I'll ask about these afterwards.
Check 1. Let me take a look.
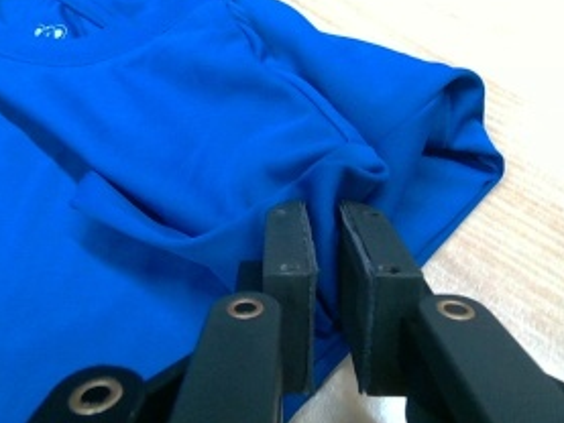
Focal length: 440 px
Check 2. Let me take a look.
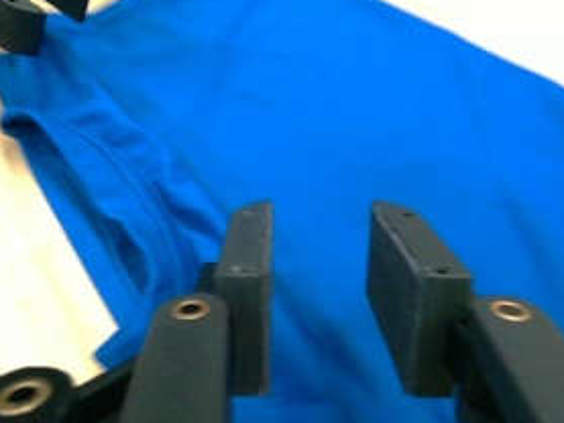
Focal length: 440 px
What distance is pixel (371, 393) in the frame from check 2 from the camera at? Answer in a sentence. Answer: The estimated depth of pixel (371, 393) in the frame from check 2 from the camera is 131 mm.
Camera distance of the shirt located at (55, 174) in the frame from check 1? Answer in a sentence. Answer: The camera is separated from the shirt located at (55, 174) in the frame from check 1 by 128 mm.
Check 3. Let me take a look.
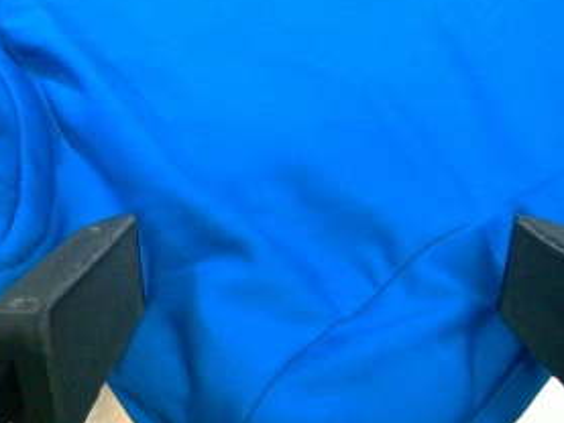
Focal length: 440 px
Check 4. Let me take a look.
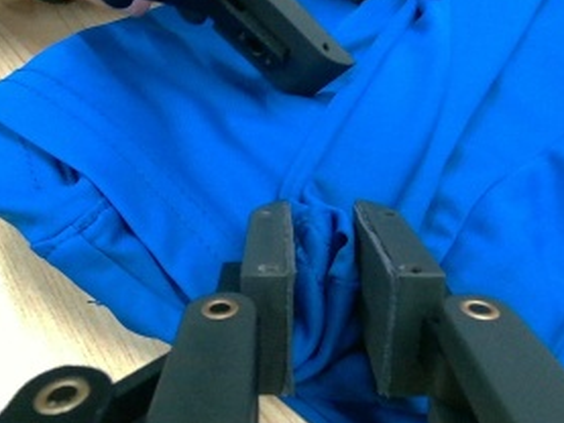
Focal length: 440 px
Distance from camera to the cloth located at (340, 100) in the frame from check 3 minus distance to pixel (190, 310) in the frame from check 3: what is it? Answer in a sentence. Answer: The additional distance from the camera to the cloth located at (340, 100) in the frame from check 3, beyond pixel (190, 310) in the frame from check 3, is 28 mm.
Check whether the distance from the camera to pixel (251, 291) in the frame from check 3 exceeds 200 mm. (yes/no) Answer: no
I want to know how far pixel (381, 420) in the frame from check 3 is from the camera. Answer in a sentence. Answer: From the lens, pixel (381, 420) in the frame from check 3 is about 92 mm away.
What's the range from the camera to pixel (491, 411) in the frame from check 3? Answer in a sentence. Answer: The camera sees pixel (491, 411) in the frame from check 3 at a depth of 94 mm.
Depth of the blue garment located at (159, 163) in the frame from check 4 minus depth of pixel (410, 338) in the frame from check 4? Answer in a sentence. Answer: Measured from the camera, the blue garment located at (159, 163) in the frame from check 4 sits behind pixel (410, 338) in the frame from check 4 by 42 mm.
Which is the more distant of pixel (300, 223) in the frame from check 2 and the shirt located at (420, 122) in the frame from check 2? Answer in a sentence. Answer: Seen from the camera, of pixel (300, 223) in the frame from check 2 and the shirt located at (420, 122) in the frame from check 2 the further one is the shirt located at (420, 122) in the frame from check 2.
